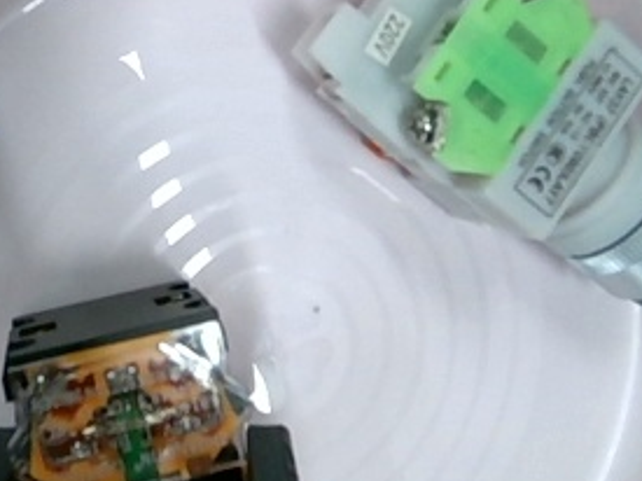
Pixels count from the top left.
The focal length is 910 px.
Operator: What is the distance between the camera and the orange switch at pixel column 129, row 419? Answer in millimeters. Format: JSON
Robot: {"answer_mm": 135}
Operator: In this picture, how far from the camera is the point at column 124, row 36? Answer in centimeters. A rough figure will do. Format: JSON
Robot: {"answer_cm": 14}
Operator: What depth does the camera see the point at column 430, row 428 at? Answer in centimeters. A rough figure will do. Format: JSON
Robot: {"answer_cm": 17}
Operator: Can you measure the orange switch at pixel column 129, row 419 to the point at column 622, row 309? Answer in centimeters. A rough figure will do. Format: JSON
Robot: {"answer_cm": 10}
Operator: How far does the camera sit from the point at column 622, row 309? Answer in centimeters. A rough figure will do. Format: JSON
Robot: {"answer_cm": 18}
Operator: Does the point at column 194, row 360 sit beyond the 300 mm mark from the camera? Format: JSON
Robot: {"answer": false}
